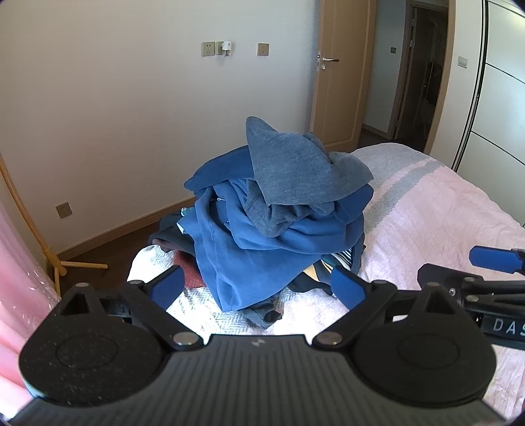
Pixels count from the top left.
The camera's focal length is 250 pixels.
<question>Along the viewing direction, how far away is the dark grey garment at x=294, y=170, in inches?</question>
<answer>15.7 inches or so.</answer>
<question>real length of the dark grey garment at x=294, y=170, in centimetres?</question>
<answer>Somewhere around 20.2 centimetres.</answer>
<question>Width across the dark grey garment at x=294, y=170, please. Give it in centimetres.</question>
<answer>Somewhere near 12.1 centimetres.</answer>
